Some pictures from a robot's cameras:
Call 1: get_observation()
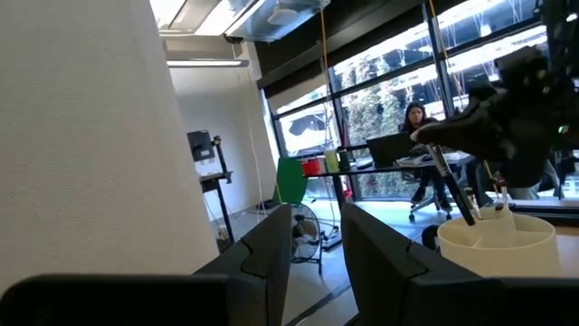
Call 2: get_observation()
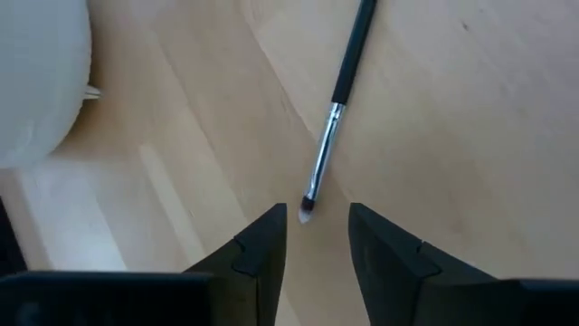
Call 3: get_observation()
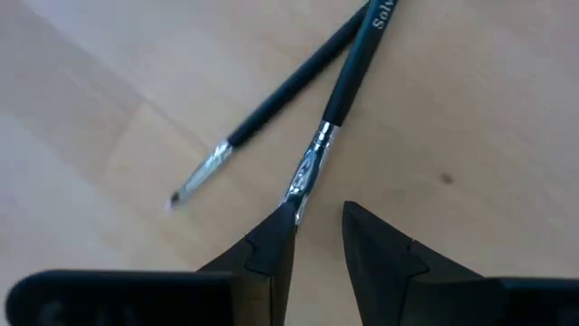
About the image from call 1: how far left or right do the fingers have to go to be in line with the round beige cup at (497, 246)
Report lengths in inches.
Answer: Right: 11.4 inches
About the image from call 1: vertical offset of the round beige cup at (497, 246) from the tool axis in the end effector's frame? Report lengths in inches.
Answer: Down: 7.9 inches
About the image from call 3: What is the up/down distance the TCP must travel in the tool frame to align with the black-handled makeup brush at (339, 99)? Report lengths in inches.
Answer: Up: 1.6 inches
